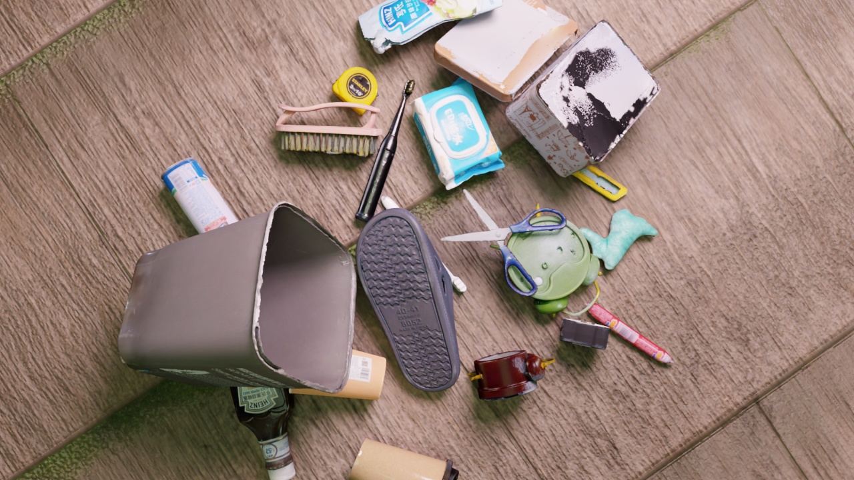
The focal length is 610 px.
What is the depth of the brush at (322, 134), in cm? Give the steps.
Opposite edges: (276, 122), (382, 131)
Actual span across the view: about 14.7 cm
Span in pixels = sqrt((382 - 276)^2 + (131 - 122)^2) = 106 px
Distance from the camera = focal length * actual span / span in pixels = 610 * 14.7 / 106 = 84.6 cm
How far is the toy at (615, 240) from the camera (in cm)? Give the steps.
Opposite edges: (595, 256), (643, 218)
Actual span across the view: about 8.8 cm
Span in pixels = sqrt((643 - 595)^2 + (256 - 218)^2) = 61 px
Distance from the camera = focal length * actual span / span in pixels = 610 * 8.8 / 61 = 88.0 cm
